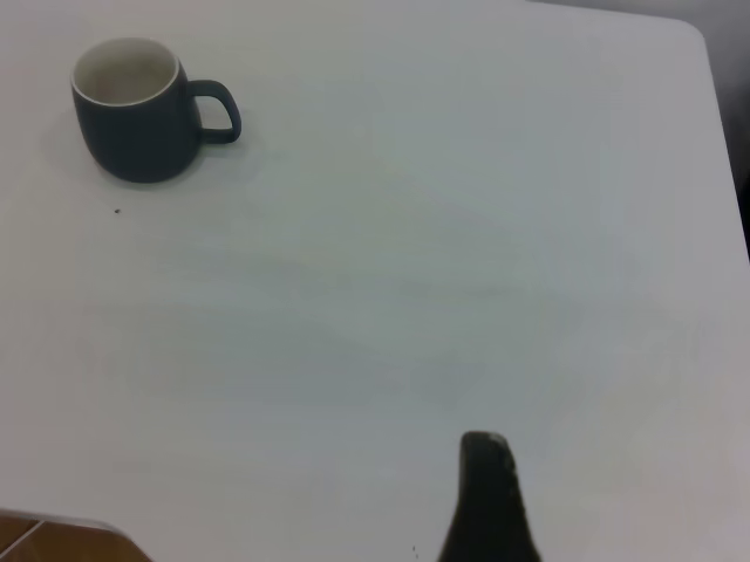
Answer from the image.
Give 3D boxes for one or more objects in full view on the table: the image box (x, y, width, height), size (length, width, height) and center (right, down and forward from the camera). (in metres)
1. dark blue mug: [71, 37, 170, 146], [0.116, 0.062, 0.100], [-0.173, -0.133, 0.580] m

